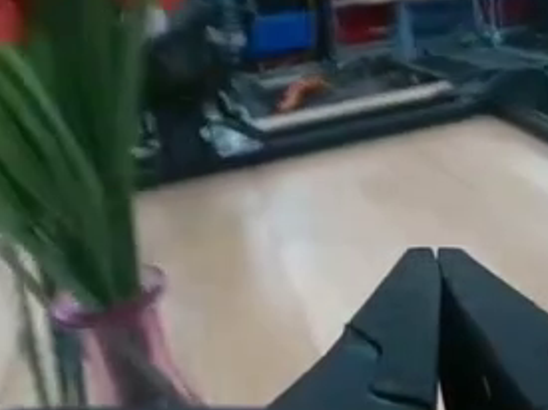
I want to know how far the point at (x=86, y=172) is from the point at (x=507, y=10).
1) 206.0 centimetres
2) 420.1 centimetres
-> 2
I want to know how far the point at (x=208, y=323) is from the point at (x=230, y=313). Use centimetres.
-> 1.7 centimetres
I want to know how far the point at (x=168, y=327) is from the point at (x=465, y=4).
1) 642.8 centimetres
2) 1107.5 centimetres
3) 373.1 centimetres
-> 3
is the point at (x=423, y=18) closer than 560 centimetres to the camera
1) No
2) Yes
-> 2
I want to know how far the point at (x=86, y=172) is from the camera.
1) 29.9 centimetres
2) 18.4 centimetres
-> 2
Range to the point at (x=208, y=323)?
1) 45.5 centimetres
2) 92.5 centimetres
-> 1
